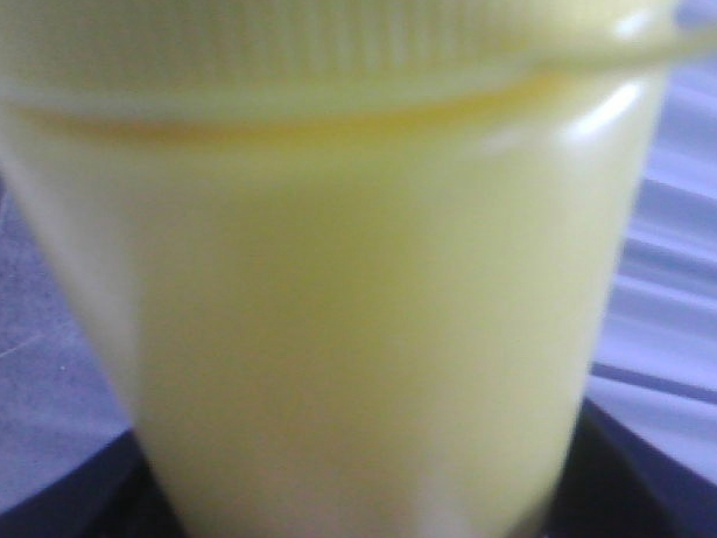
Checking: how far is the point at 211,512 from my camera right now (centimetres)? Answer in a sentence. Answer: The distance between the camera and the point at 211,512 comes out to 7.0 cm.
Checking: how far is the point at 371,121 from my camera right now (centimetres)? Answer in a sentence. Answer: The distance between the camera and the point at 371,121 comes out to 8.2 cm.
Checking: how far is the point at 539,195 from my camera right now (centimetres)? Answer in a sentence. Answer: The distance between the camera and the point at 539,195 comes out to 13.6 cm.
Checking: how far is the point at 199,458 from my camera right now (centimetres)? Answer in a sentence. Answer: The distance between the camera and the point at 199,458 comes out to 9.3 cm.
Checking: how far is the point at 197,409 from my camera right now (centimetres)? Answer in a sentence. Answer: The distance between the camera and the point at 197,409 comes out to 9.6 cm.
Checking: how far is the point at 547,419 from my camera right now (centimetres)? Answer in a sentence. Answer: The distance between the camera and the point at 547,419 comes out to 8.6 cm.
